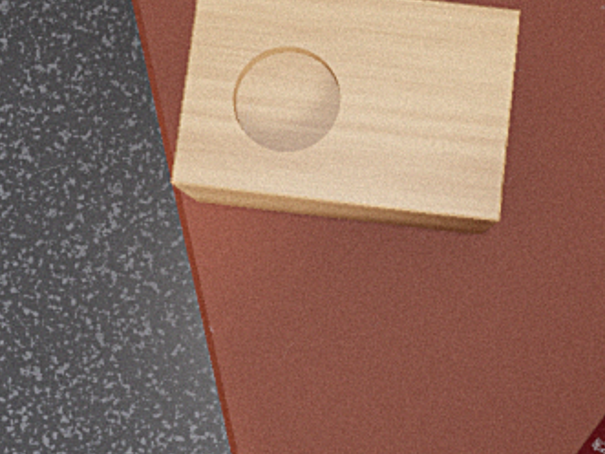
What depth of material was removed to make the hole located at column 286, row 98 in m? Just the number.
0.006
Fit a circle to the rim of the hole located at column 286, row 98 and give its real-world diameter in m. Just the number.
0.024
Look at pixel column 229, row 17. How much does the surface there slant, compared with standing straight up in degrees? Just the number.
90
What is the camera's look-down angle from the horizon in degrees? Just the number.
85
